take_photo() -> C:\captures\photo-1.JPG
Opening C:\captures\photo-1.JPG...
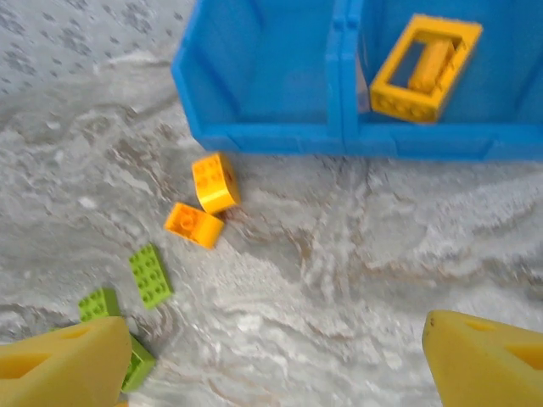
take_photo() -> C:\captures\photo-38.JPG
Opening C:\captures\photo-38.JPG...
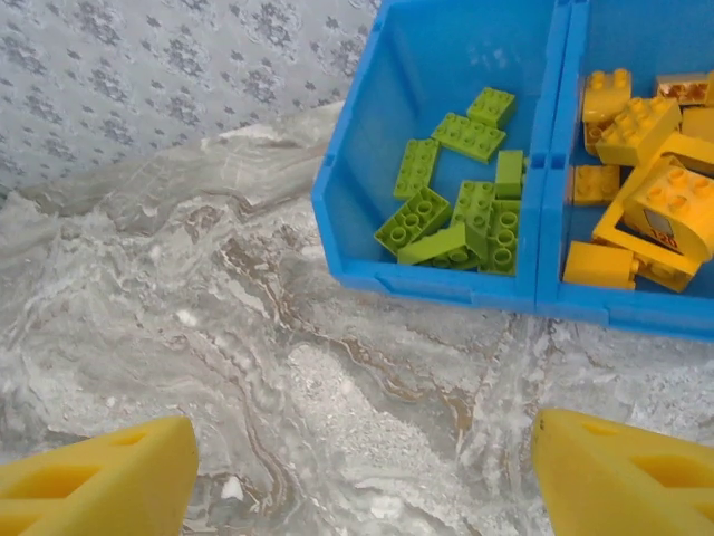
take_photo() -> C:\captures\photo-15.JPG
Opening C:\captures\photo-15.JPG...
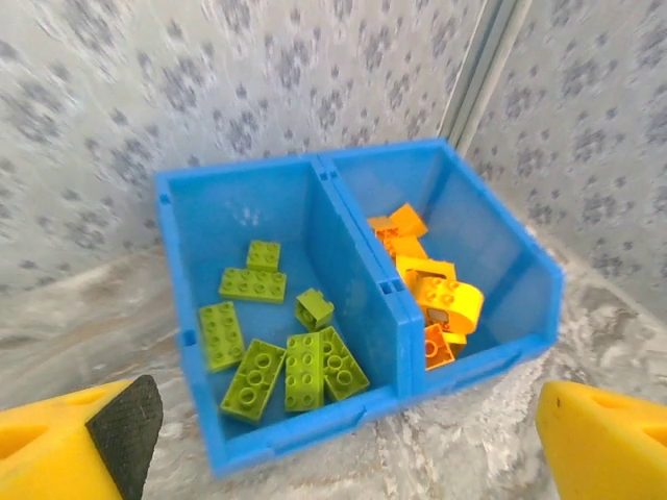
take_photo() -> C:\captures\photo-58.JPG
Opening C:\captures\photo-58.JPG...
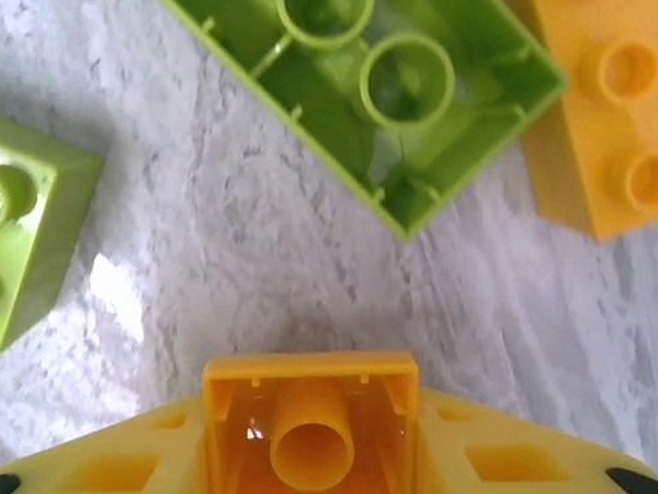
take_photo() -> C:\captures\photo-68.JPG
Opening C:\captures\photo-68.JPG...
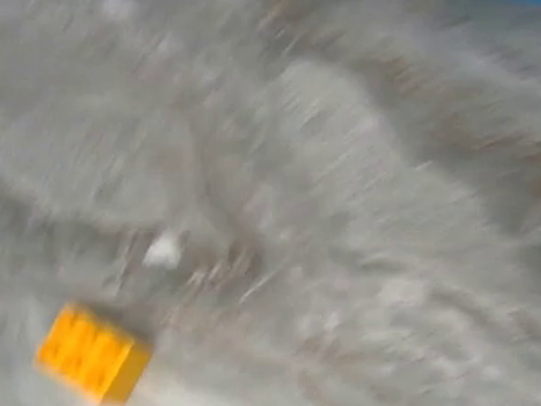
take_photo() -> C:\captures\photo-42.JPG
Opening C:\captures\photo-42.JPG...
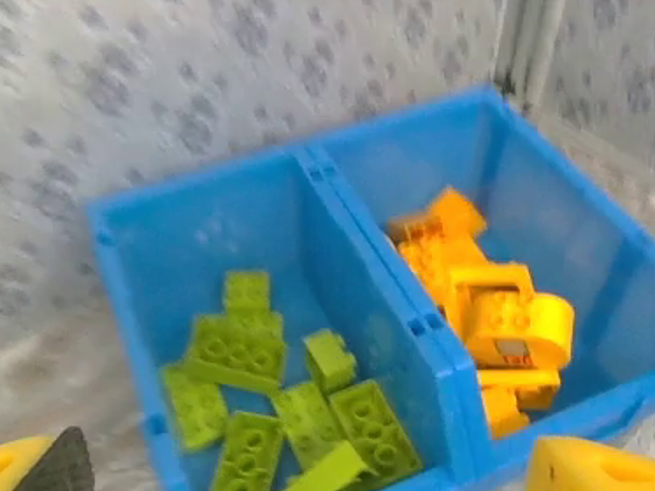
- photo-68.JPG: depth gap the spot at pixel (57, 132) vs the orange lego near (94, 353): 10cm
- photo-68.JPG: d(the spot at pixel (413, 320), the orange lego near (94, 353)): 16cm
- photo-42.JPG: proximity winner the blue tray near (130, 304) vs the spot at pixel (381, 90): the blue tray near (130, 304)
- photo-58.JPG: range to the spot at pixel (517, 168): 10cm
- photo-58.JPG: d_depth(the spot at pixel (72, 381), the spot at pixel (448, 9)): 2cm
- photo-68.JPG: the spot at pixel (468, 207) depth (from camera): 33cm
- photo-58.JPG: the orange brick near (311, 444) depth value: 9cm
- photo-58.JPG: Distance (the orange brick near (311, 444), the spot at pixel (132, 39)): 7cm
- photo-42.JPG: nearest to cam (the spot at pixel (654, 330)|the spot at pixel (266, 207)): the spot at pixel (654, 330)
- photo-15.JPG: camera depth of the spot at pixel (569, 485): 8cm
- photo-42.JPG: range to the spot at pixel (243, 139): 56cm
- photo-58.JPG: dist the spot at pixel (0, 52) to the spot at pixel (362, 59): 6cm
